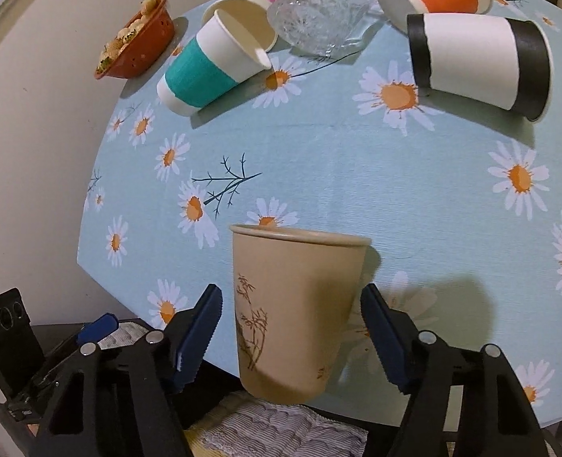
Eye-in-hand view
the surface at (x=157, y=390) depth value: 5.1 centimeters
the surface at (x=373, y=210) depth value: 14.3 centimeters
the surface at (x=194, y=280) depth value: 19.5 centimeters
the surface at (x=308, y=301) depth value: 9.2 centimeters
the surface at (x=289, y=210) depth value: 16.7 centimeters
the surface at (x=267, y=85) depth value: 19.2 centimeters
